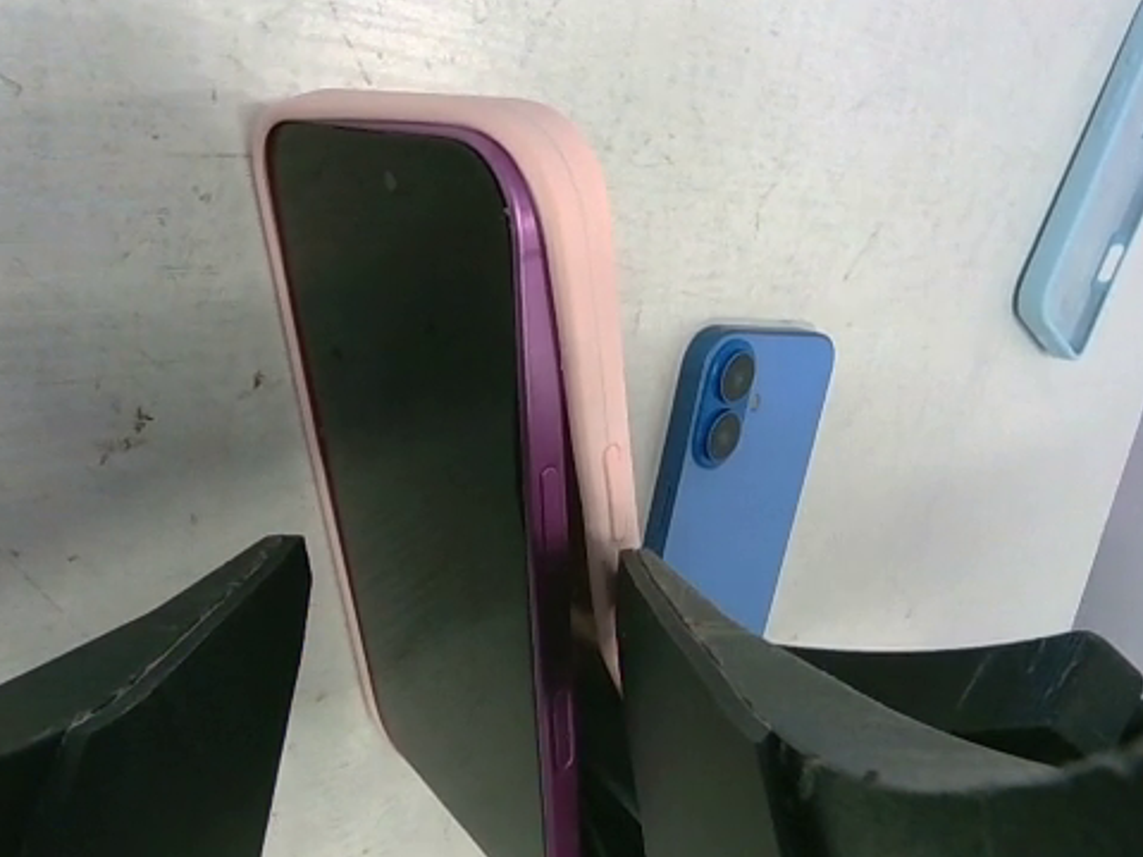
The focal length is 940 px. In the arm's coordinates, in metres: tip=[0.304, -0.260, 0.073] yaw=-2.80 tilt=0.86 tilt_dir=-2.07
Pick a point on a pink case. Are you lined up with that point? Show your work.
Pink case: at (564, 173)
Going straight down, the gripper lands at: (455, 565)
Offset right in the image: about 0.006 m
Offset up in the image: about 0.061 m
Image right, in the arm's axes = (cos(yaw), sin(yaw)) = (cos(-2.80), sin(-2.80)) = (-0.942, -0.335)
Image up, in the arm's axes = (-sin(yaw), cos(yaw)) = (0.335, -0.942)
Move = offset right * image right + offset up * image up = 0.006 * (-0.942, -0.335) + 0.061 * (0.335, -0.942) = (0.015, -0.059) m
Target = tip + move = (0.304, -0.260) + (0.015, -0.059) = (0.319, -0.319) m
Distance to move = sqrt(0.015^2 + (-0.059)^2) = 0.061 m
Lined up (within 0.02 m)? 0.061 >= 0.02, so no
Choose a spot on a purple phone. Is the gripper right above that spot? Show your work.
Purple phone: at (409, 225)
Going straight down, the gripper lands at: (455, 565)
Offset right in the image: about -0.002 m
Offset up in the image: about 0.053 m
Image right, in the arm's axes = (cos(yaw), sin(yaw)) = (cos(-2.80), sin(-2.80)) = (-0.942, -0.335)
Image up, in the arm's axes = (-sin(yaw), cos(yaw)) = (0.335, -0.942)
Move = offset right * image right + offset up * image up = -0.002 * (-0.942, -0.335) + 0.053 * (0.335, -0.942) = (0.020, -0.049) m
Target = tip + move = (0.304, -0.260) + (0.020, -0.049) = (0.324, -0.309) m
Distance to move = sqrt(0.020^2 + (-0.049)^2) = 0.053 m
Lined up (within 0.02 m)? 0.053 >= 0.02, so no
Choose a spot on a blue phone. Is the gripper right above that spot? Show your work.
Blue phone: at (755, 385)
Going straight down, the gripper lands at: (455, 565)
Offset right in the image: about 0.153 m
Offset up in the image: about -0.009 m (as if seen from straight overhead; perspective puts the point's pixel above the landing spot)
Image right, in the arm's axes = (cos(yaw), sin(yaw)) = (cos(-2.80), sin(-2.80)) = (-0.942, -0.335)
Image up, in the arm's axes = (-sin(yaw), cos(yaw)) = (0.335, -0.942)
Move = offset right * image right + offset up * image up = 0.153 * (-0.942, -0.335) + (-0.009) * (0.335, -0.942) = (-0.147, -0.043) m
Target = tip + move = (0.304, -0.260) + (-0.147, -0.043) = (0.157, -0.303) m
Distance to move = sqrt((-0.147)^2 + (-0.043)^2) = 0.153 m
Lined up (within 0.02 m)? 0.153 >= 0.02, so no
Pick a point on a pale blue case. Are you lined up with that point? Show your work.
Pale blue case: at (1129, 137)
Going straight down, the gripper lands at: (455, 565)
Offset right in the image: about 0.408 m
Offset up in the image: about 0.060 m
Image right, in the arm's axes = (cos(yaw), sin(yaw)) = (cos(-2.80), sin(-2.80)) = (-0.942, -0.335)
Image up, in the arm's axes = (-sin(yaw), cos(yaw)) = (0.335, -0.942)
Move = offset right * image right + offset up * image up = 0.408 * (-0.942, -0.335) + 0.060 * (0.335, -0.942) = (-0.364, -0.193) m
Target = tip + move = (0.304, -0.260) + (-0.364, -0.193) = (-0.060, -0.453) m
Distance to move = sqrt((-0.364)^2 + (-0.193)^2) = 0.412 m
Lined up (within 0.02 m)? 0.412 >= 0.02, so no
